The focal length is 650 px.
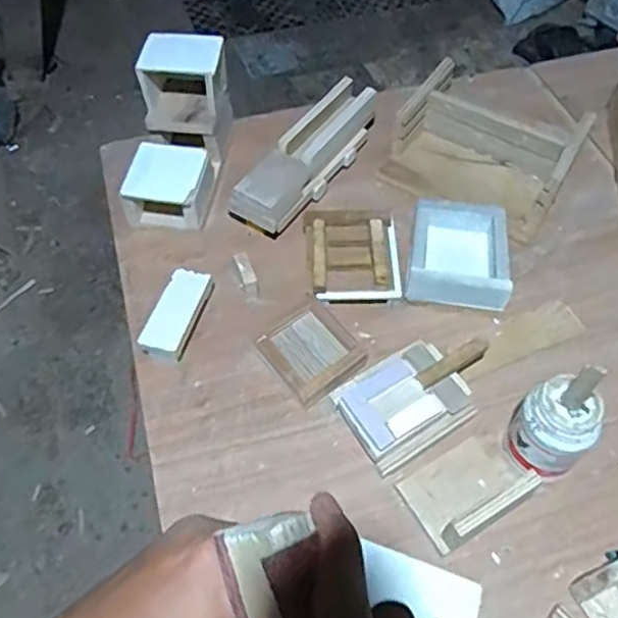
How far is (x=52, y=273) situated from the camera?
69.06 inches

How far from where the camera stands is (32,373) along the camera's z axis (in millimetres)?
1603

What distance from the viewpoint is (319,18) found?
2425 mm

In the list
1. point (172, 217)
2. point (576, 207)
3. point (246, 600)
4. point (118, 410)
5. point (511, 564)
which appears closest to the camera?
point (246, 600)

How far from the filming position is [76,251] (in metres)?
1.808

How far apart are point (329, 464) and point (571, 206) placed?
0.584m

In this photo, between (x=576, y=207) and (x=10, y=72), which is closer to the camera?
(x=576, y=207)

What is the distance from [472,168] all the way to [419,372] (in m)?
0.413

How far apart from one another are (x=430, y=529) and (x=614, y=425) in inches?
10.46

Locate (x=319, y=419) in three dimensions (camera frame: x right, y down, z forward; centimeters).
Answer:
(1.3, 13.2, 79.7)

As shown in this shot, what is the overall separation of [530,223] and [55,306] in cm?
125.2

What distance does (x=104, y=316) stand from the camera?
5.665 ft

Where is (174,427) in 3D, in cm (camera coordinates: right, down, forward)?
(-15.9, 14.0, 79.5)

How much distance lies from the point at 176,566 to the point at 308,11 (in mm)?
2497

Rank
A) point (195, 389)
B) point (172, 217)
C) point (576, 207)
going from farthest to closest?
1. point (576, 207)
2. point (172, 217)
3. point (195, 389)

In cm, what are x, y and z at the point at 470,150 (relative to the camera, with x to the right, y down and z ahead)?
(26.5, -26.0, 104.3)

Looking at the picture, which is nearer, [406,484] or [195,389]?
[406,484]

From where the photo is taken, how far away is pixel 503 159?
102.8cm

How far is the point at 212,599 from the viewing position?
0.276m

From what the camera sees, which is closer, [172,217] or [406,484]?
[406,484]

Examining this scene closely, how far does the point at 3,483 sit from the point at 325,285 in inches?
38.74

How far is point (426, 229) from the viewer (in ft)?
2.932

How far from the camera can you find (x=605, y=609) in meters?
0.680
